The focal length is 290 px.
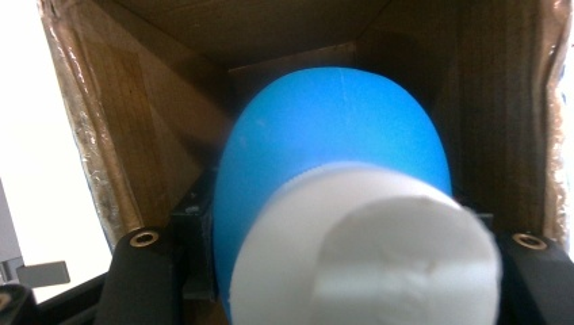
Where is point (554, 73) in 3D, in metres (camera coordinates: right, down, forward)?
(0.059, -0.019, 0.064)

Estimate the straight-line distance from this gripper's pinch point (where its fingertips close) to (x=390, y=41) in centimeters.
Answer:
8.2

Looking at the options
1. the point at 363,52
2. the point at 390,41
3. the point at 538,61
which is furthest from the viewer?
the point at 363,52

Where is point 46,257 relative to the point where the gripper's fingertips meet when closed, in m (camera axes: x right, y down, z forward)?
(-0.227, 0.080, 0.150)

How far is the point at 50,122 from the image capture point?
9.58 inches

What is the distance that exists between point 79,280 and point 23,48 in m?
0.20

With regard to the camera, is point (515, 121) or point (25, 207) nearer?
point (515, 121)

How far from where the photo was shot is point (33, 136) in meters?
0.25

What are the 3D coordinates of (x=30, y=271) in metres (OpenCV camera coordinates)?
(-0.232, 0.099, 0.265)

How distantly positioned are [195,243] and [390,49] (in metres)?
0.13

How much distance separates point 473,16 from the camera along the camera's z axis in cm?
8.3

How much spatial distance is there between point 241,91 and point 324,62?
0.208 ft

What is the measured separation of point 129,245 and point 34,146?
0.25m

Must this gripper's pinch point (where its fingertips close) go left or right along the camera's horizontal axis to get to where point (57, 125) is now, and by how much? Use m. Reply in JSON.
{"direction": "left", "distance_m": 0.202}

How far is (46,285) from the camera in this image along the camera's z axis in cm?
26.6

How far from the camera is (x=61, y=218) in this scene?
25.6 cm

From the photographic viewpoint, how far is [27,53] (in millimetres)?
237

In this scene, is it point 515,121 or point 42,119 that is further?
point 42,119

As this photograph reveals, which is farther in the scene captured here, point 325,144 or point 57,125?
point 57,125

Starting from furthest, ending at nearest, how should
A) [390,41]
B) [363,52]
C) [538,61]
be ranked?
[363,52], [390,41], [538,61]

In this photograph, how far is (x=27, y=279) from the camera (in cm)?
26.6

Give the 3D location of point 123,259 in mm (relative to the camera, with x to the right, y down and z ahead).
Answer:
(-39, 23, 70)

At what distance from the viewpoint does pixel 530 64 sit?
0.222ft

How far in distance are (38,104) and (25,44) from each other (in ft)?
0.16

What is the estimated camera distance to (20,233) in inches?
10.23

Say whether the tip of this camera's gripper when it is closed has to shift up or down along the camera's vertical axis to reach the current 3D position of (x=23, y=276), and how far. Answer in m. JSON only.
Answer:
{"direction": "down", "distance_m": 0.098}

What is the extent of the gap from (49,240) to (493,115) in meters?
0.33
